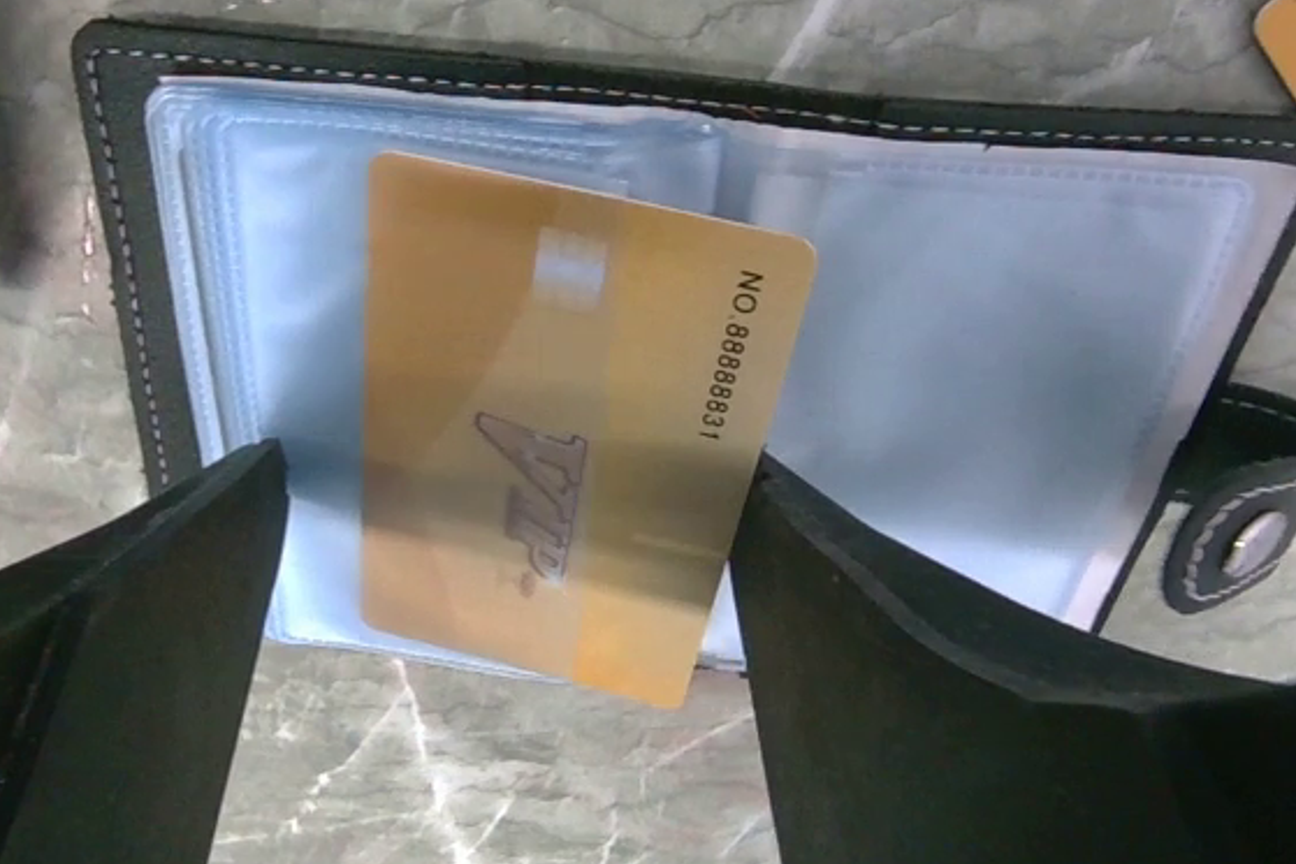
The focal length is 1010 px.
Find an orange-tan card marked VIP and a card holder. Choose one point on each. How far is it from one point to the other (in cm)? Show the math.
Orange-tan card marked VIP: pixel (580, 313), depth ≈ 12.2 cm
Card holder: pixel (1053, 244), depth ≈ 13.6 cm
Difference in the image plane ≈ 6.6 cm
Depth difference = 13.6 − 12.2 = 1.4 cm
Distance = √(difference in the image plane² + depth difference²) = √(6.6² + 1.4²) = 6.7 cm
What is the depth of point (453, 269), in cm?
12.4
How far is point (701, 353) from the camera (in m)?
0.120
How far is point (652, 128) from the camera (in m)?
0.129
